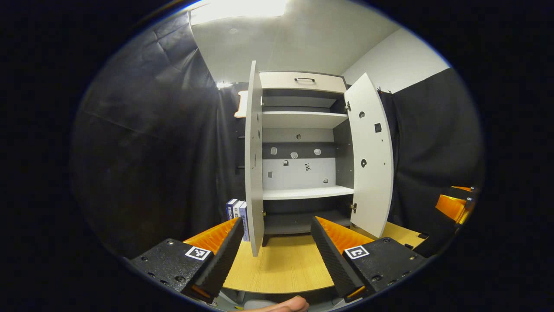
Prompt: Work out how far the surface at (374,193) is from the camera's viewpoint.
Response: 431 millimeters or so.

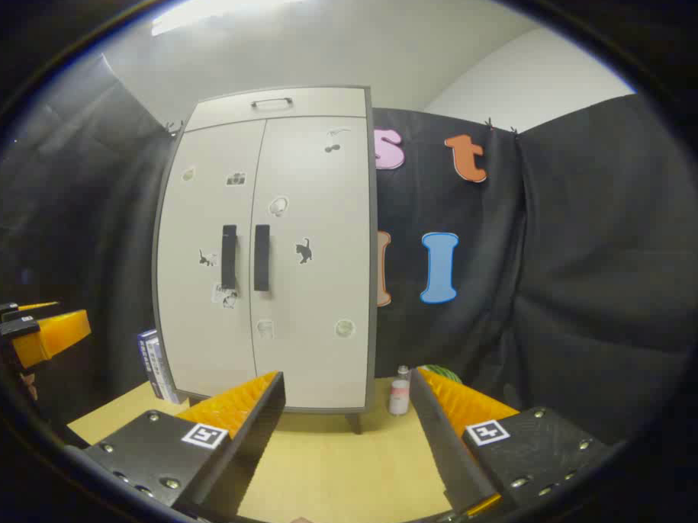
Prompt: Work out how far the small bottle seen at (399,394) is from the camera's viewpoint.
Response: 740 millimeters or so.

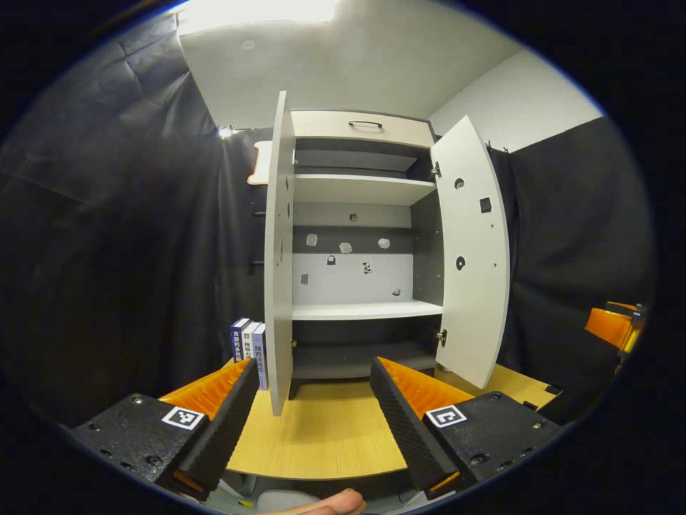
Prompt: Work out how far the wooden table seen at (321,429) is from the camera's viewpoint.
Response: 459 millimeters or so.

